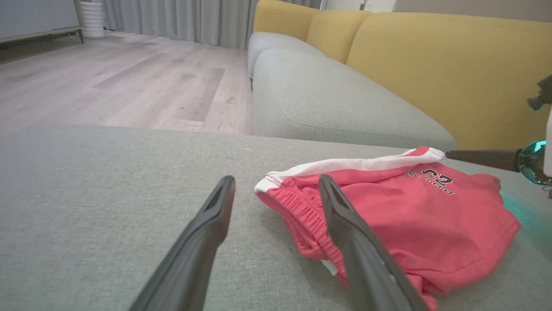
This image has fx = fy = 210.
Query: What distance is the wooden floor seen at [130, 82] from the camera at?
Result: 54.4 in.
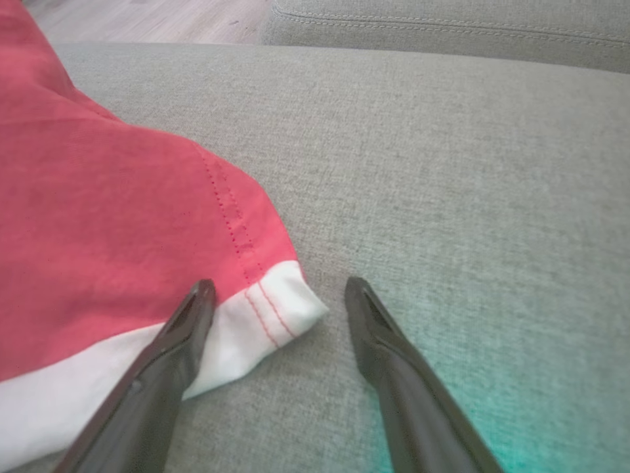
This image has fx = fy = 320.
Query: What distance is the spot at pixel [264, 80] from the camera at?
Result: 7.1 in.
